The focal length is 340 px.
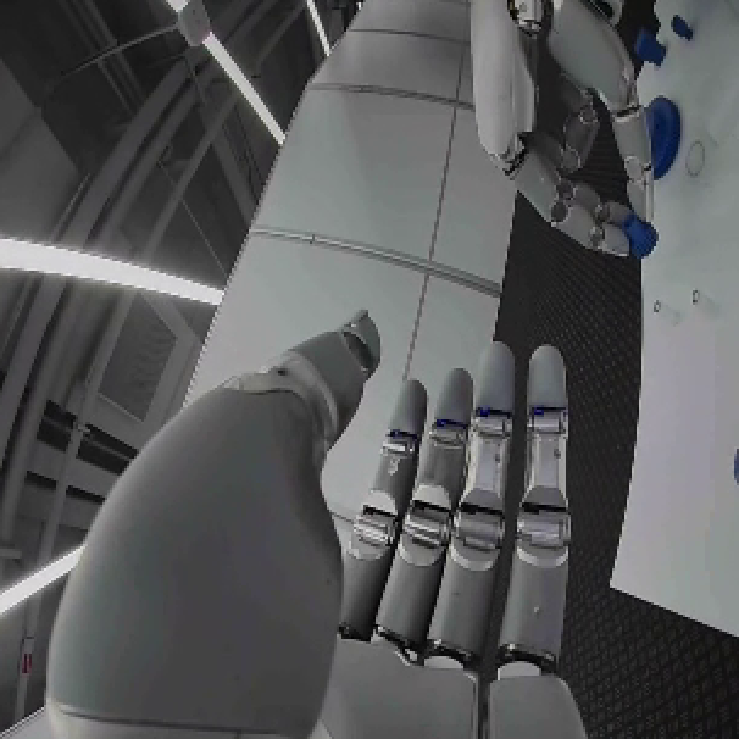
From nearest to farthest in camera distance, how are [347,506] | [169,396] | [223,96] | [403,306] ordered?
[347,506], [403,306], [223,96], [169,396]

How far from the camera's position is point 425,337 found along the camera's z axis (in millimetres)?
1243

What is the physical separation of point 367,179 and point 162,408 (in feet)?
8.135

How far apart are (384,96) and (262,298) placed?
1.128 meters

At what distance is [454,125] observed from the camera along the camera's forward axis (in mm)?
1501

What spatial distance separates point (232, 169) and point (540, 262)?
3.179 meters

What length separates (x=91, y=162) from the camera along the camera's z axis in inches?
68.61

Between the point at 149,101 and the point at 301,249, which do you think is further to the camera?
the point at 149,101

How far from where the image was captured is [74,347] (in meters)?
1.746

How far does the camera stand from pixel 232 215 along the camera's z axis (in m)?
3.034

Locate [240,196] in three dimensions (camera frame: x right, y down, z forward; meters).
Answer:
(-1.218, -1.434, 3.004)

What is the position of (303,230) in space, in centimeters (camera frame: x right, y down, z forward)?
(-28.2, -51.4, 144.9)

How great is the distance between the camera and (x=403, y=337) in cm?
124.8

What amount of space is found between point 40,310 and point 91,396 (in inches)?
24.58

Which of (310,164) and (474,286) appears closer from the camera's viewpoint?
(474,286)

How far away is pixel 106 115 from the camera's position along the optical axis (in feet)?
5.802

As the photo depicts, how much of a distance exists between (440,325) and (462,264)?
0.244 meters

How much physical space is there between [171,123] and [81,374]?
66.47 inches

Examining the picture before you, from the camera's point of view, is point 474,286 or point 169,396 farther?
point 169,396

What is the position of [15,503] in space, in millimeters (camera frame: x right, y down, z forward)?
(-2206, 570, 1180)

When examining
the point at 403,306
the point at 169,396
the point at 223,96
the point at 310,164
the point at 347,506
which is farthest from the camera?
the point at 169,396

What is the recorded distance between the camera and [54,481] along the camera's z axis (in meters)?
1.650

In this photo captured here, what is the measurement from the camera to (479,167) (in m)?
1.424
